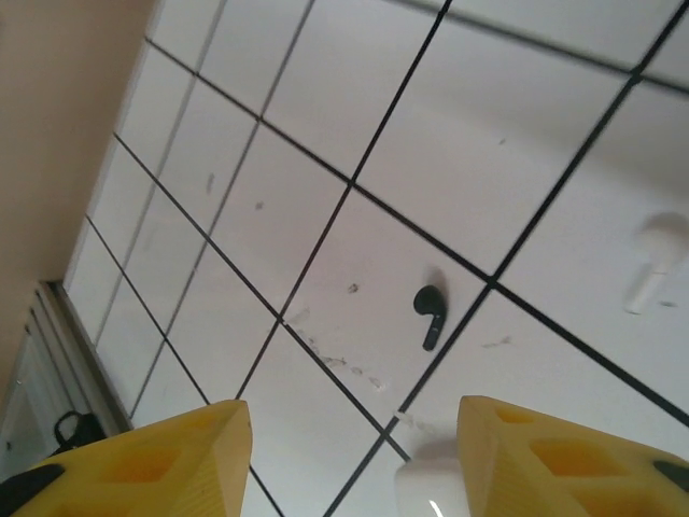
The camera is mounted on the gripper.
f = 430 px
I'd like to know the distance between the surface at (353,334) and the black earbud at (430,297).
Estimated: 5.6 centimetres.

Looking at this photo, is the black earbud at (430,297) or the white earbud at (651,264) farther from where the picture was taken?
The black earbud is the farther one.

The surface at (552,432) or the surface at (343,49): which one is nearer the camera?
That would be the surface at (552,432).

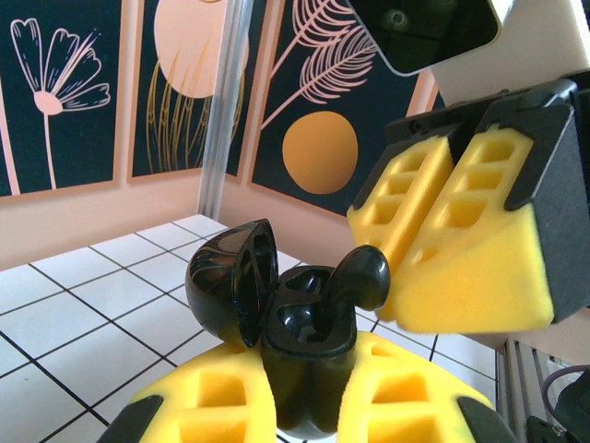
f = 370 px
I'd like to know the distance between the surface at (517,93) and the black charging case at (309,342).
Estimated: 10.7 centimetres.

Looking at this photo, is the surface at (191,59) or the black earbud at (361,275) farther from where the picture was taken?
The surface at (191,59) is the farther one.

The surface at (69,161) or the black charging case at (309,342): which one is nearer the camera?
That would be the black charging case at (309,342).

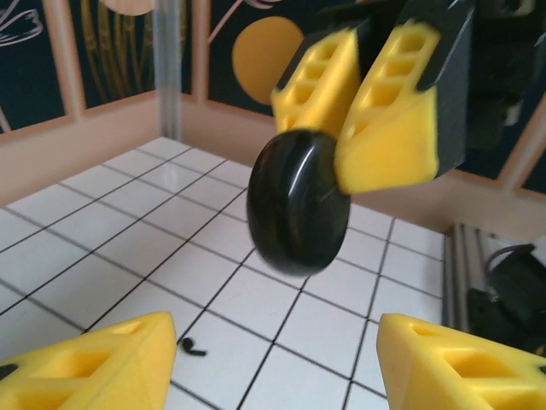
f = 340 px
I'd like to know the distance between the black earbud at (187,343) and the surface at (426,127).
Estimated: 36.9 centimetres.

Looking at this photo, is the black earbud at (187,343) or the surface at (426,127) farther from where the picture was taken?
The black earbud at (187,343) is the farther one.

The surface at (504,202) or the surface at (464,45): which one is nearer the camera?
That would be the surface at (464,45).

